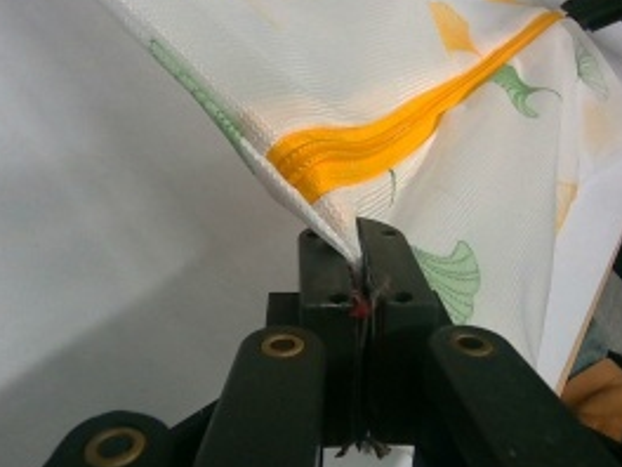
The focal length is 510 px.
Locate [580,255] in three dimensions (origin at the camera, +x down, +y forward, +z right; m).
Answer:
(0.012, 0.263, 0.137)

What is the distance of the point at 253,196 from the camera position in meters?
0.17

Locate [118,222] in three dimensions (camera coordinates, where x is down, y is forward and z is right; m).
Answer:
(-0.003, 0.140, -0.053)

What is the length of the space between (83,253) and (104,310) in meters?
0.02

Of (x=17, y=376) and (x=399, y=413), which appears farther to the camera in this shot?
(x=17, y=376)

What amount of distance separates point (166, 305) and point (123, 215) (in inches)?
1.11

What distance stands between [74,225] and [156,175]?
0.099ft

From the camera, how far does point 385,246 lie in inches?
3.94

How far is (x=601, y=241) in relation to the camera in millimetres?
282

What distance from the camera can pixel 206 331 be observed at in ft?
0.45

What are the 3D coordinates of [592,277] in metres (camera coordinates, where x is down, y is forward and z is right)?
(0.022, 0.259, 0.142)

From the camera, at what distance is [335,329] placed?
82 millimetres

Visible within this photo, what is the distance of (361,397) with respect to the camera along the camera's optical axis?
85mm

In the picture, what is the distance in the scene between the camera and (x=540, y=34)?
13.60 inches

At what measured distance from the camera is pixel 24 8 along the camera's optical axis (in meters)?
0.15

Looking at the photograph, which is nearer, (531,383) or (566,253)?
(531,383)

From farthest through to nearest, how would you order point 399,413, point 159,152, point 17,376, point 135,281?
point 159,152 > point 135,281 > point 17,376 > point 399,413

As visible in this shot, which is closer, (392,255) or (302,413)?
(302,413)

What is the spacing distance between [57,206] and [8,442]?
0.06 meters

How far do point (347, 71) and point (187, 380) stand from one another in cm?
14.2

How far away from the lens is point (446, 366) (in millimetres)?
68

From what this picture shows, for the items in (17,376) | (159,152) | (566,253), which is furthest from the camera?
(566,253)

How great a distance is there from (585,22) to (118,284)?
386 millimetres
